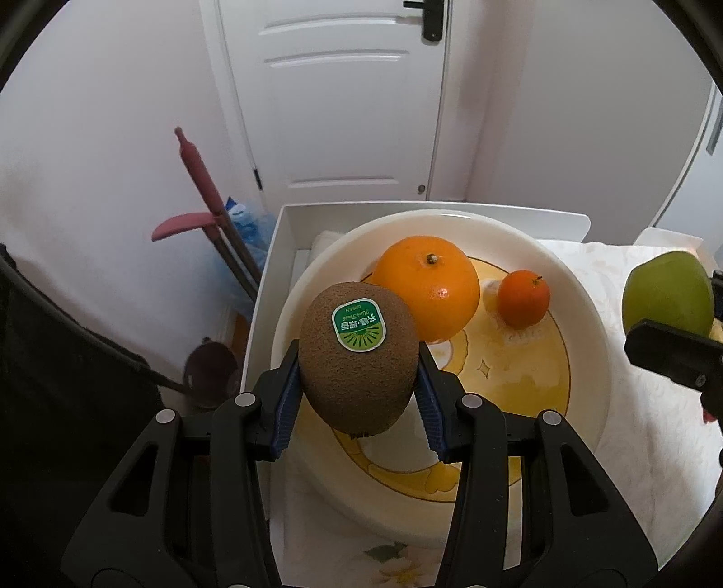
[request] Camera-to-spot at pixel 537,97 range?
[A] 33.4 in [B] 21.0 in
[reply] B
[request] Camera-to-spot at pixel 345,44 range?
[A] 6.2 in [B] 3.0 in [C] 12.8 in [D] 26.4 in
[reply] D
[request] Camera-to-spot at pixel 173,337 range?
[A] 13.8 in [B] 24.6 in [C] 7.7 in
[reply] B
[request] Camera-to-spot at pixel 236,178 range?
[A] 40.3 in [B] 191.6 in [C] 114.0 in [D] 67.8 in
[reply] A
